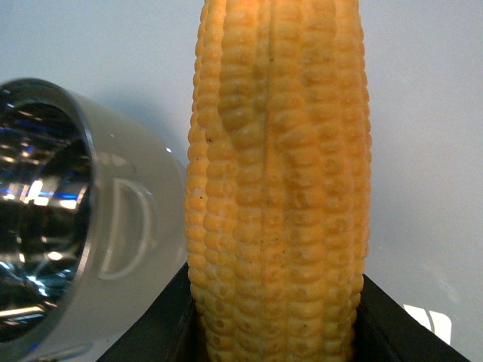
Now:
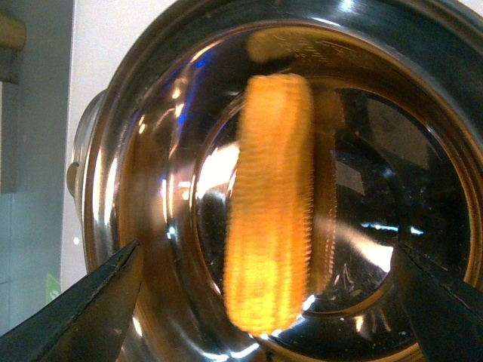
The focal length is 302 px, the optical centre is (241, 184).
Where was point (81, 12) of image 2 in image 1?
out of view
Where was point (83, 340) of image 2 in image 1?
on the gripper
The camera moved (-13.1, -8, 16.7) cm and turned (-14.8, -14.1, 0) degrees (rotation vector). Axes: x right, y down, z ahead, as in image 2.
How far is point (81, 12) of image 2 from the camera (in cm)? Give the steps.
In image 1: out of view, so can't triangulate
Estimated depth ≈ 44.5 cm
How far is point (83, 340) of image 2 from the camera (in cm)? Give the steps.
In image 1: it moves with the camera, so can't triangulate
Estimated depth ≈ 7.0 cm
